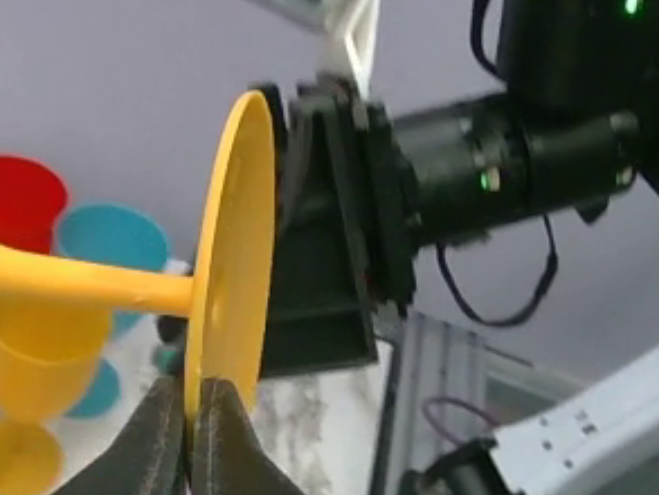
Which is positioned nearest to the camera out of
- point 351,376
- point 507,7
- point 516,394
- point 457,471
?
point 507,7

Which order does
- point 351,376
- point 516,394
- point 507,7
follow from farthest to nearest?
point 516,394 → point 351,376 → point 507,7

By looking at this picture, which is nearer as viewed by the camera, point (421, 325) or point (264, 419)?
point (264, 419)

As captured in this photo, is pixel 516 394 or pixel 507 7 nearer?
pixel 507 7

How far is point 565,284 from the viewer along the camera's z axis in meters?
0.907

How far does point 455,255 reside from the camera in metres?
0.905

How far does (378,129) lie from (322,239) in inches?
1.74

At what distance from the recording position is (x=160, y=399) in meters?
0.129

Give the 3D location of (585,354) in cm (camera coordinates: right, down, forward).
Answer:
(26.9, 11.4, 95.7)

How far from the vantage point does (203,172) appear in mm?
883

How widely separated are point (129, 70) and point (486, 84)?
0.328 m

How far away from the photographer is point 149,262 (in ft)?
2.149

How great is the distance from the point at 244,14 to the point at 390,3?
0.419ft

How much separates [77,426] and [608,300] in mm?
534

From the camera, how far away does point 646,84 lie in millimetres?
350

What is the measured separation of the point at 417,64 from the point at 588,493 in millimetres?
387

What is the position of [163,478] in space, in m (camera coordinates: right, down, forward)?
(-0.019, 0.026, 0.097)

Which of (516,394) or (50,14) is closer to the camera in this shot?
(50,14)

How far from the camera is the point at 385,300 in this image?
1.123ft

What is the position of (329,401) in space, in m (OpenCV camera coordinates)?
(-0.001, 0.144, 0.824)

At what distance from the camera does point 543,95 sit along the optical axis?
13.37 inches

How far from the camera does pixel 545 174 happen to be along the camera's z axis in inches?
14.00

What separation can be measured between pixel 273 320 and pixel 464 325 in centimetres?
68.6
